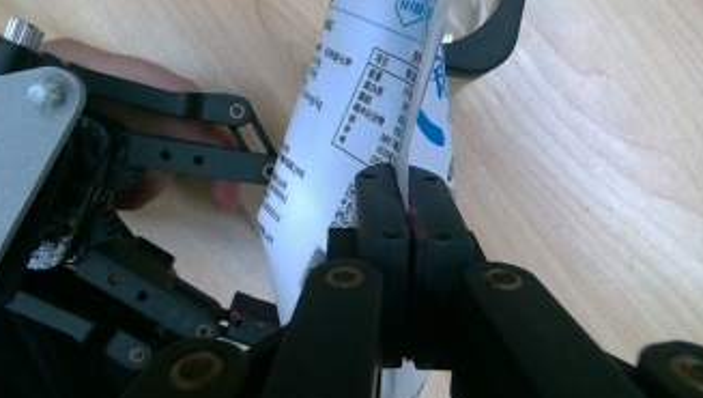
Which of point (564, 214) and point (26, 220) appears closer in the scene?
point (26, 220)

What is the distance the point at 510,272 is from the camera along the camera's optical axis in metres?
0.075

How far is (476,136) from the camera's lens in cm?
26.0

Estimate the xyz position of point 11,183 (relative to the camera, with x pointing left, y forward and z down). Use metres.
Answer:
(0.085, 0.116, -0.004)

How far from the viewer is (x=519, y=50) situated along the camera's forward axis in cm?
25.5

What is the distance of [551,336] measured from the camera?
6.1cm

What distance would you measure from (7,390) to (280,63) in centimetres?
25.2

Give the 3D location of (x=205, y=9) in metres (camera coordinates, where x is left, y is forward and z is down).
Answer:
(0.082, 0.259, -0.106)

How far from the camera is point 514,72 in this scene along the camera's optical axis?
256 mm

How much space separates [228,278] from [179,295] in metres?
0.112

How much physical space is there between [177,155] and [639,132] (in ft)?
0.795

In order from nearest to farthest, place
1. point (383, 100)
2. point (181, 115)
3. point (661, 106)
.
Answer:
1. point (383, 100)
2. point (181, 115)
3. point (661, 106)

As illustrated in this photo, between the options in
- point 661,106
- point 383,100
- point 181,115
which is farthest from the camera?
point 661,106

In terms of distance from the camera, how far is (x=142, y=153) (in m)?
0.146

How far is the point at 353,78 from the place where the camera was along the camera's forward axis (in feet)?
0.420

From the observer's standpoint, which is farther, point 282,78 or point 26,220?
point 282,78

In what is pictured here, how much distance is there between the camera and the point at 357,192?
9.8cm

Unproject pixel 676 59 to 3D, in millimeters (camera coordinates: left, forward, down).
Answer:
(-179, 252, -77)

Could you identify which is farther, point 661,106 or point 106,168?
point 661,106

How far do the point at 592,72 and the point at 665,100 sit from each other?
0.044 m

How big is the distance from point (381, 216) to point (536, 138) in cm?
20.0

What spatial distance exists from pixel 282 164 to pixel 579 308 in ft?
0.680

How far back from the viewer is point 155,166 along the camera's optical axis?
147mm
